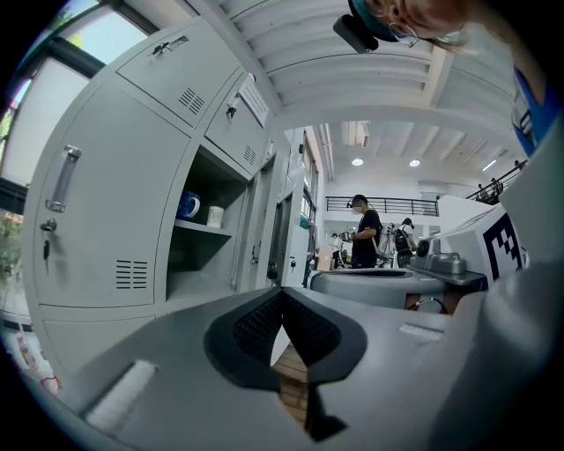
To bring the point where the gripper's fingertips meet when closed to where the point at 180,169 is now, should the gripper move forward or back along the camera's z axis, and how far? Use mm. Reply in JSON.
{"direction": "forward", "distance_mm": 158}

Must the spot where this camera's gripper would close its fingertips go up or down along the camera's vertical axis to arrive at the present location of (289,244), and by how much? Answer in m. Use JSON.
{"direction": "down", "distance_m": 0.032}

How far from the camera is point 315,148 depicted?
4.543 metres

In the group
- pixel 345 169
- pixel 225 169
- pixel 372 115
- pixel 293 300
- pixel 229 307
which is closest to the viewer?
pixel 229 307

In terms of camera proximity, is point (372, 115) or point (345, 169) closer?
point (372, 115)

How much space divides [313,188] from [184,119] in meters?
5.513

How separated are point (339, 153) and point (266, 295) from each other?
21.454 ft

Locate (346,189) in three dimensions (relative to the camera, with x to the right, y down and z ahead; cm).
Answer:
(308.3, -159.9, 590.6)

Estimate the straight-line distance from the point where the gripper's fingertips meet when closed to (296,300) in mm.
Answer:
26

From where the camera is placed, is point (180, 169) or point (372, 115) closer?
point (180, 169)

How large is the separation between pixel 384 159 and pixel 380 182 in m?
1.265

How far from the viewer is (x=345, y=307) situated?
63 mm

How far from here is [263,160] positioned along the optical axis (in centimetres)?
60.2

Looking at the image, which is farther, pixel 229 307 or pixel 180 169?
pixel 180 169

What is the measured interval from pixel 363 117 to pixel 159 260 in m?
2.031

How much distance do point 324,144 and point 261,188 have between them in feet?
17.893

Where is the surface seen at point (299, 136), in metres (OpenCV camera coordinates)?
(0.357, -1.820, 2.508)

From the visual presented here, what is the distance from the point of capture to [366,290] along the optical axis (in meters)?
0.076

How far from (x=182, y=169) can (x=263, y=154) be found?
1.337 ft

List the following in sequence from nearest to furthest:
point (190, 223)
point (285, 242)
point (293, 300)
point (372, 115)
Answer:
point (293, 300)
point (190, 223)
point (285, 242)
point (372, 115)

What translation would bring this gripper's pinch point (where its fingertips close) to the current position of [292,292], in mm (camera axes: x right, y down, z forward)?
(0, 0, -14)

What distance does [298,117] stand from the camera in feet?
4.641

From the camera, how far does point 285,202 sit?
663mm

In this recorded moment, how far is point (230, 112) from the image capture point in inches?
14.32

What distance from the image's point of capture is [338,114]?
1.233 metres

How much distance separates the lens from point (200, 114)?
282 millimetres

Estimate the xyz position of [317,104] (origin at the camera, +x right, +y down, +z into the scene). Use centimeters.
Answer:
(43.6, -146.6, 128.7)
